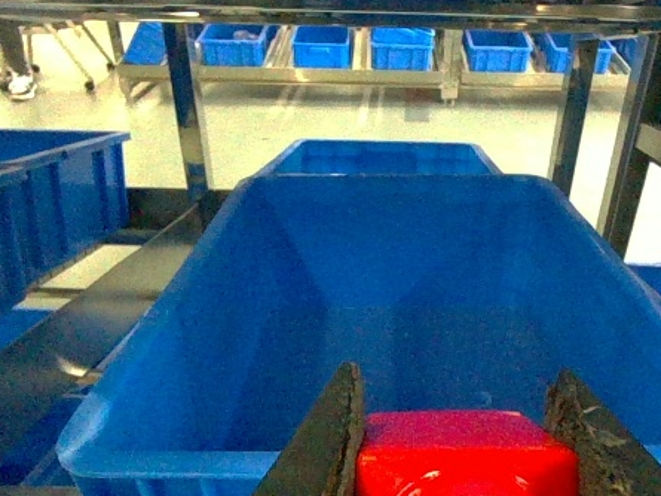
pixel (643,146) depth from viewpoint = 36.5 in.
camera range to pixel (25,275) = 31.6 in.
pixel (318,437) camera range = 3.1 in.
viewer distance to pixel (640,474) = 2.7 in.
